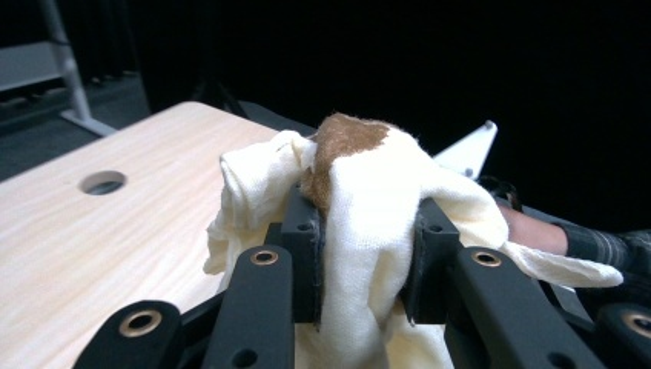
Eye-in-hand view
What's the depth of the spot at pixel (69,106) in this frame?
=> Close to 174.9 cm.
Need depth of the spot at pixel (231,329) from the camera.
=> Depth: 5.2 cm.
Can you estimate how far the spot at pixel (177,260) is from the cloth at pixel (369,200)?
=> Best guess: 31.5 cm.
I'd like the distance from the camera to the cloth at pixel (369,200).
=> Close to 8.1 cm.
